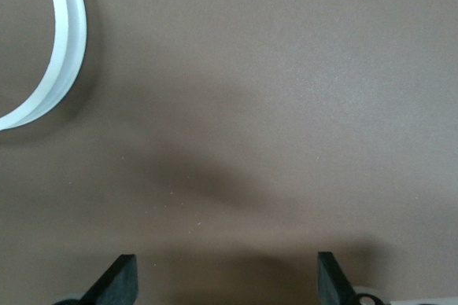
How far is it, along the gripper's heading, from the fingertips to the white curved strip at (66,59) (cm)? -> 3.8
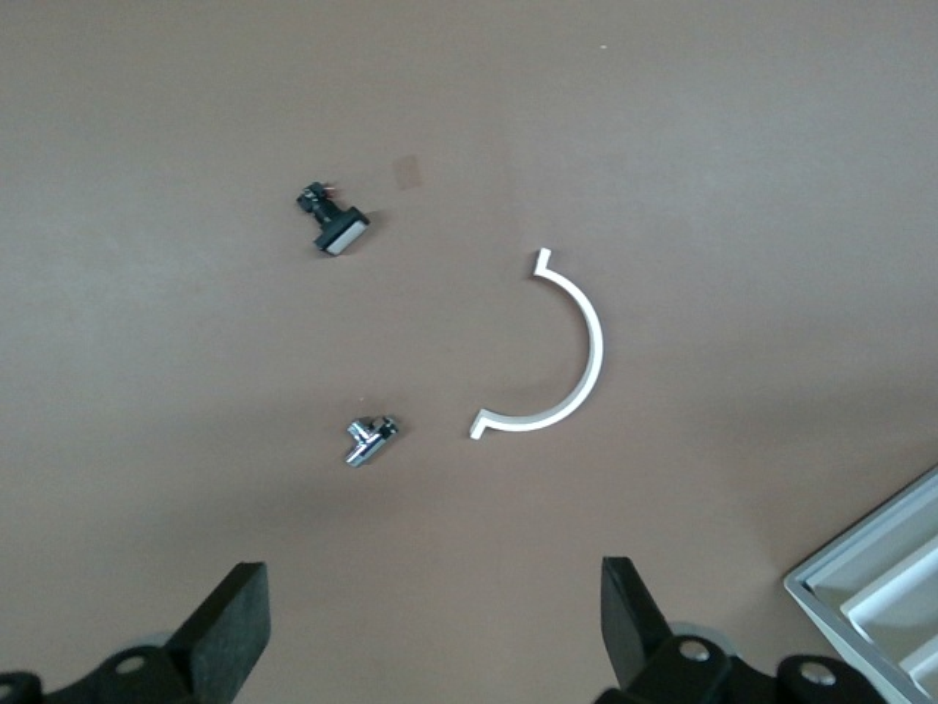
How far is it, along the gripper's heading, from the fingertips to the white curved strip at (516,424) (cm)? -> 38.9
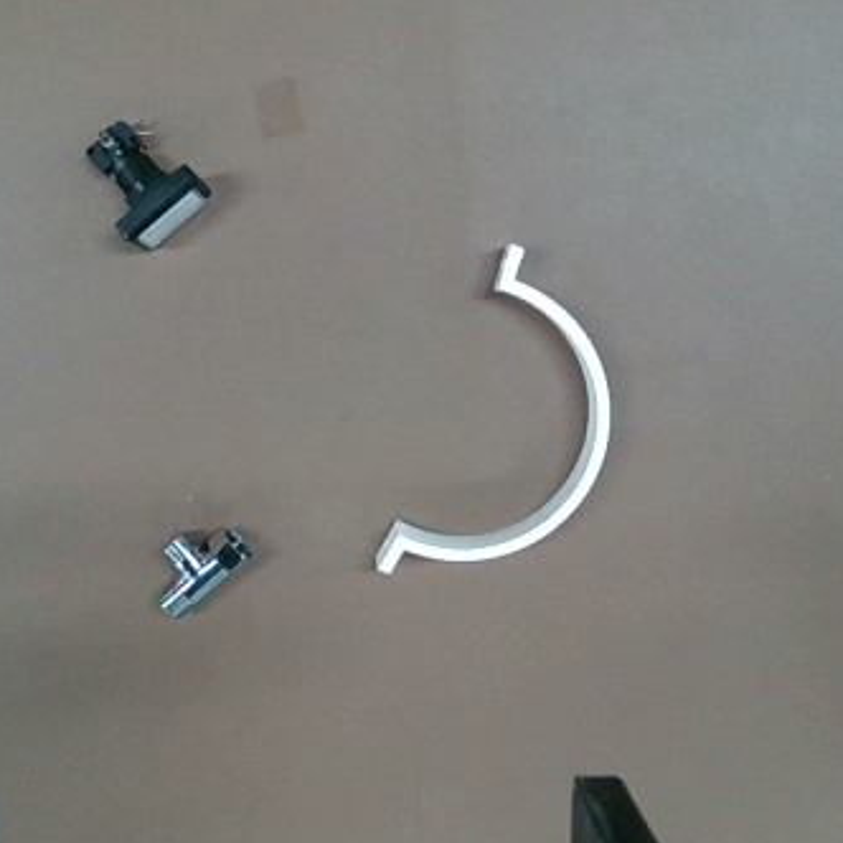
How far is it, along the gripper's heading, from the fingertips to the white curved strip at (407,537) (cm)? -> 38.9
